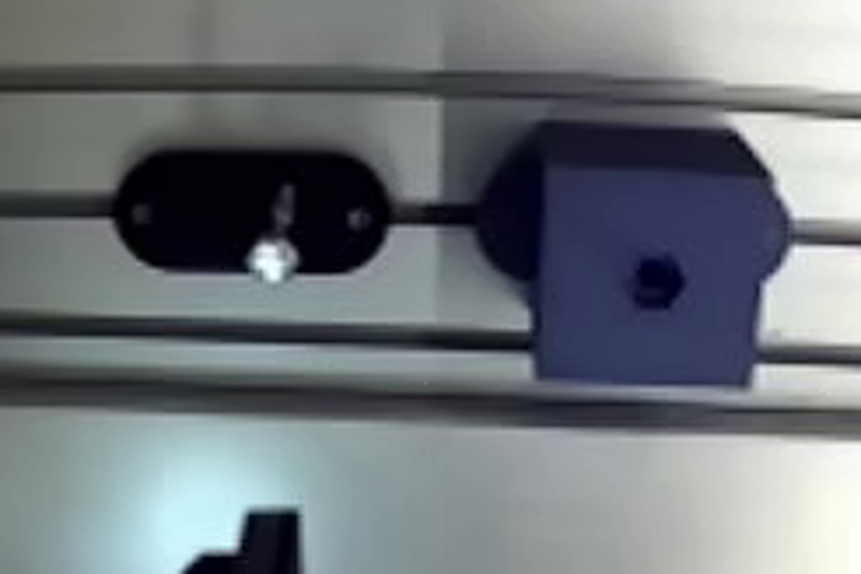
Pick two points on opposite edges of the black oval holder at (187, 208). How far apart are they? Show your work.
Physical span ≈ 10.6 cm
Opposite edges: (110, 213), (393, 213)
Span in pixels = 393 - 110 = 283 px
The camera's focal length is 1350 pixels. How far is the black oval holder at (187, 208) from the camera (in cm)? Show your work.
Distance from the camera = focal length × physical span / span in pixels = 1350 × 10.6 / 283 = 50.6 cm
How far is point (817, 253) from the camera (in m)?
0.50
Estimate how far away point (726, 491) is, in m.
0.53
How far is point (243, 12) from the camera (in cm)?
47.7
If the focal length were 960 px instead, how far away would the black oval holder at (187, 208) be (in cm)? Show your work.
Distance from the camera = focal length × physical span / span in pixels = 960 × 10.6 / 283 = 36.0 cm
